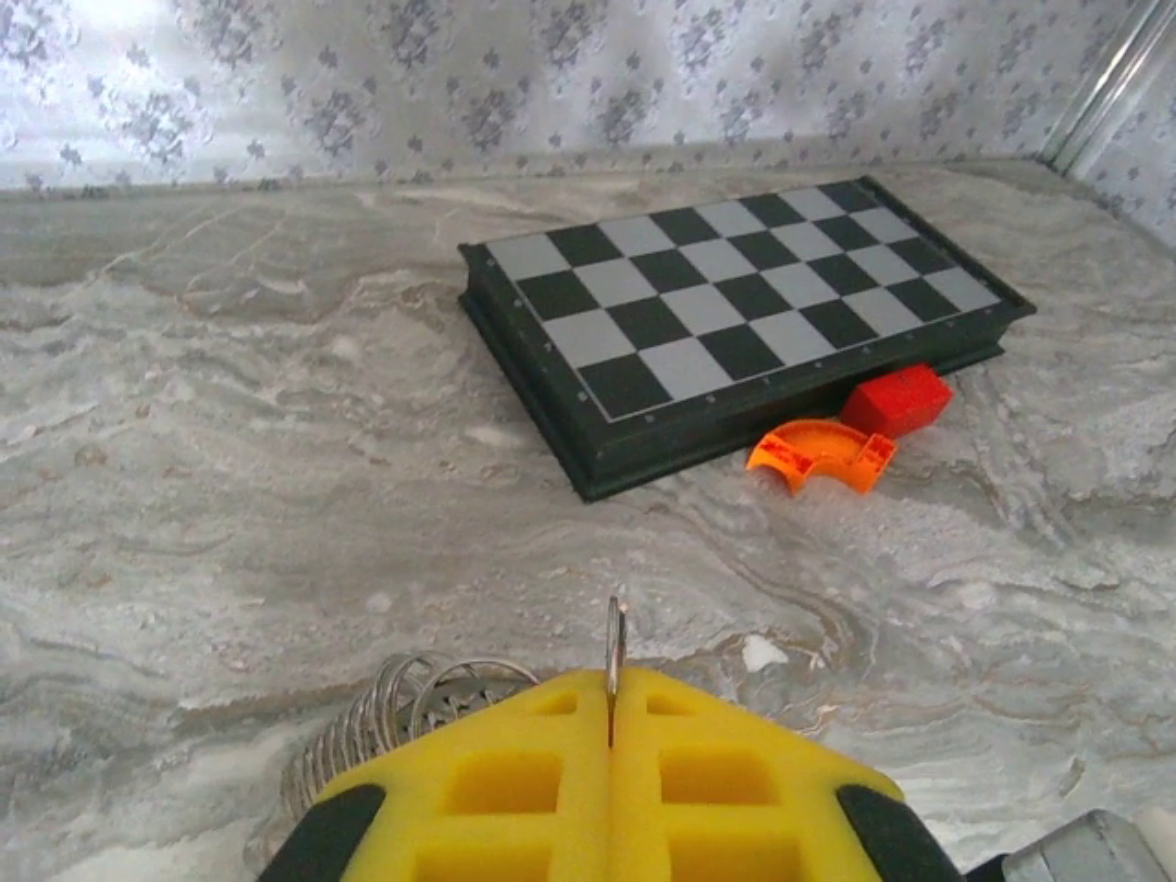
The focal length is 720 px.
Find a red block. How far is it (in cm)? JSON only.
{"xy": [901, 403], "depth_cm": 43.0}
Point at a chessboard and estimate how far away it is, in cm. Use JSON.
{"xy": [658, 339], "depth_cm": 41.5}
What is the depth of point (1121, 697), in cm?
35.6
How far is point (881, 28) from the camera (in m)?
0.627
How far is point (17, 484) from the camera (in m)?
0.337
